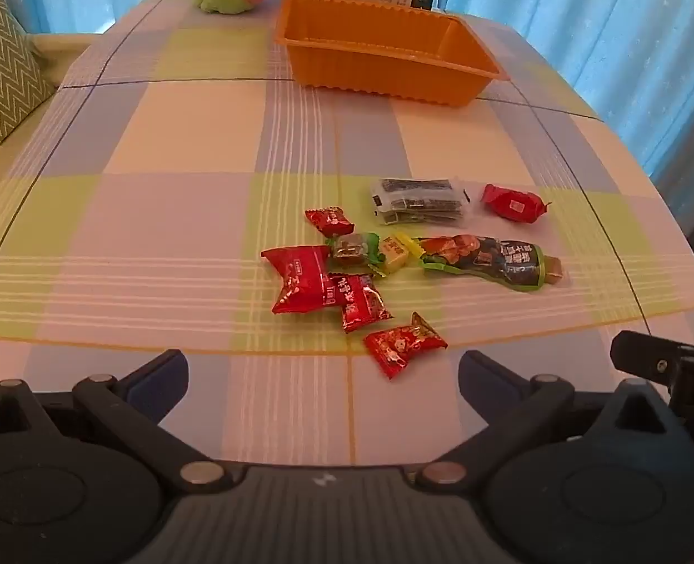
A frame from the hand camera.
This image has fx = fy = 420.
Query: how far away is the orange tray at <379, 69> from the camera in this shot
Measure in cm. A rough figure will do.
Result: Its depth is about 41 cm.
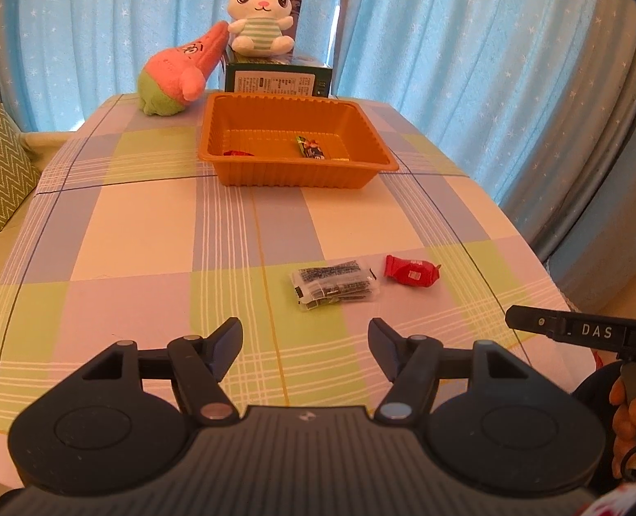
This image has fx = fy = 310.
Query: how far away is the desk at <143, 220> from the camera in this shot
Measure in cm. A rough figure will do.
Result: Its depth is about 33 cm.
